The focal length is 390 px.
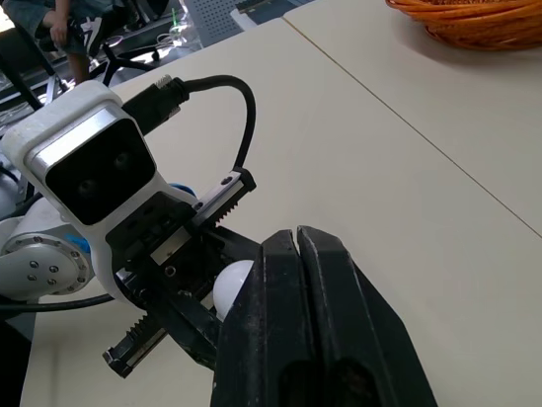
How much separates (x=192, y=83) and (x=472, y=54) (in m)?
0.385

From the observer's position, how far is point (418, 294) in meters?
0.259

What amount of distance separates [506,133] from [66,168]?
35.5cm

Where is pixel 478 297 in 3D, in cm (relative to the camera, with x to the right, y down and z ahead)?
(13.4, 6.1, 24.9)

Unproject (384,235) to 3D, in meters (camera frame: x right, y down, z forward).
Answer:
(0.088, 0.025, 0.301)

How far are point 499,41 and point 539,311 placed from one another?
0.310 metres

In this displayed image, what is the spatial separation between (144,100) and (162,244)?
0.215 ft

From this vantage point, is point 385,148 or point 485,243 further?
point 385,148

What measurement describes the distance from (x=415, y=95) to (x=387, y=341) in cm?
40.2

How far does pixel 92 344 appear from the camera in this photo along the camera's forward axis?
28.6 cm

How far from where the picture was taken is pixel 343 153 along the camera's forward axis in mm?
379

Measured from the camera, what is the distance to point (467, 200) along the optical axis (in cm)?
30.5

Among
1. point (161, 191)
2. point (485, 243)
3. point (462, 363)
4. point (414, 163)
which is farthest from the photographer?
point (414, 163)

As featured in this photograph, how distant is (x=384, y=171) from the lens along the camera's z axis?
349 mm

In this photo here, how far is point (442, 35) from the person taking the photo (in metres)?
0.455

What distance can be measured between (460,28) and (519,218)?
244mm

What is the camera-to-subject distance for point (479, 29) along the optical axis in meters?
0.408

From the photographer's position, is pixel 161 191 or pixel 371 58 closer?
pixel 161 191

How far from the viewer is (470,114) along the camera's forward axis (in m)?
0.373

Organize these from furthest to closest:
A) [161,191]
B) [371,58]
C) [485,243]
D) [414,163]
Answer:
[371,58] > [414,163] > [485,243] > [161,191]

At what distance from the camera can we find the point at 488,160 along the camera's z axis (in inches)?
12.93

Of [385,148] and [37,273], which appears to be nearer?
[37,273]

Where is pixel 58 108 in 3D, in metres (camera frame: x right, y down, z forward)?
(-0.082, -0.037, 0.147)
